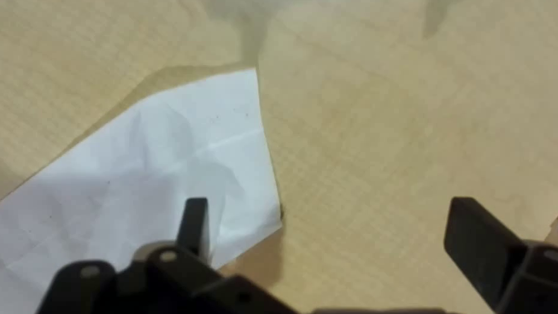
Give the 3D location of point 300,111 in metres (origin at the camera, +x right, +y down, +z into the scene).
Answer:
(0.012, -0.026, 0.253)

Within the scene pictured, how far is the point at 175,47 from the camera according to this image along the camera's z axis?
22.5 cm

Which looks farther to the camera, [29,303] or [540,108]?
[540,108]

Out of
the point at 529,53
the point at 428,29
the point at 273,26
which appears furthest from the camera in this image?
the point at 529,53

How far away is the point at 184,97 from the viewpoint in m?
0.23

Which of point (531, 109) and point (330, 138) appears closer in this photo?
point (330, 138)

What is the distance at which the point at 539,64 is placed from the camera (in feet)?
0.95

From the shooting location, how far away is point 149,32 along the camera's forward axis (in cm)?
21.9

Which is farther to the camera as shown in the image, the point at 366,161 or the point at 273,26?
the point at 366,161

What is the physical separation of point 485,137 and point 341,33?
121 millimetres

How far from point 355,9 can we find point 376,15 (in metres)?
0.01

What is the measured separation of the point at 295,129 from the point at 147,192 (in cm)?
9.1

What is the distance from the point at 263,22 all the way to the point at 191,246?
0.15 metres

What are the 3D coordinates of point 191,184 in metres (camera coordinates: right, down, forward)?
(-0.050, 0.016, 0.247)

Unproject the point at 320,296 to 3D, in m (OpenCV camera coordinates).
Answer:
(0.027, 0.093, 0.292)

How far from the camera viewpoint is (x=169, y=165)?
0.24 metres

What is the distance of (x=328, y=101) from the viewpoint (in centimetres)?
25.6

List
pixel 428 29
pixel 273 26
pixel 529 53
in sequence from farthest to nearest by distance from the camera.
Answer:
pixel 529 53, pixel 428 29, pixel 273 26

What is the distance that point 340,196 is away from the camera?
0.28 metres

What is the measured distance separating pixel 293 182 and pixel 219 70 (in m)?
0.08

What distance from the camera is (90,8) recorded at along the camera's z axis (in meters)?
0.21

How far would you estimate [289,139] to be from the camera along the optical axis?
25.6cm
